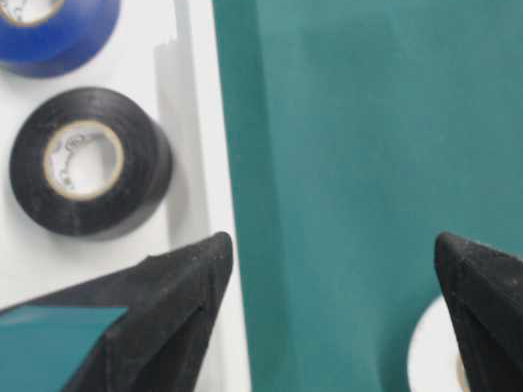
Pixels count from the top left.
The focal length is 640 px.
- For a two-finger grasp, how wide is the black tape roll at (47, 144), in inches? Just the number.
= 2.7
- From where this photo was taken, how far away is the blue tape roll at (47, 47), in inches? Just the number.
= 12.0
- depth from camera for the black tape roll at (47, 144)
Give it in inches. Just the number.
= 11.6
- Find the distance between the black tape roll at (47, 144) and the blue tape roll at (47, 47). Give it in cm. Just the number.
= 4.9
